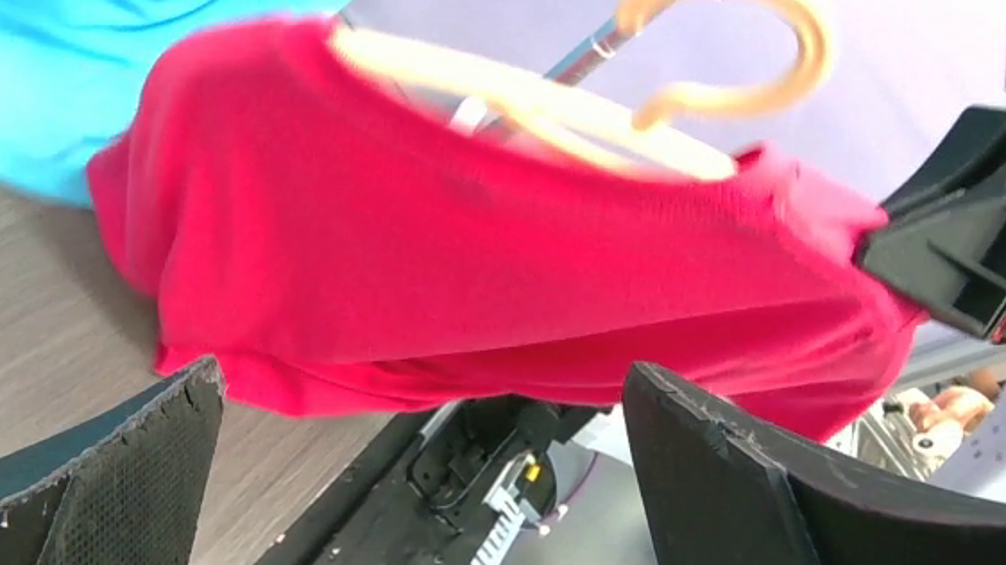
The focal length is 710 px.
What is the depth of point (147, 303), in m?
0.51
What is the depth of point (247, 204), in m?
0.35
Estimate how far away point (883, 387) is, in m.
0.33
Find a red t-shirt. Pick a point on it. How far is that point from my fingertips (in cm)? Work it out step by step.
Where the fingertips would meet: pixel (429, 372), depth ~ 14.9 cm
Red t-shirt: pixel (498, 265), depth ~ 31.6 cm
Ahead = object depth - fingertip depth = 31.6 - 14.9 = 16.7 cm
Right of the fingertips ~ 2.7 cm
Down from the fingertips ~ -2.7 cm
Straight-line distance = sqrt(ahead**2 + right**2 + down**2) = sqrt(16.7**2 + 2.7**2 + (-2.7)**2) = 17.1 cm
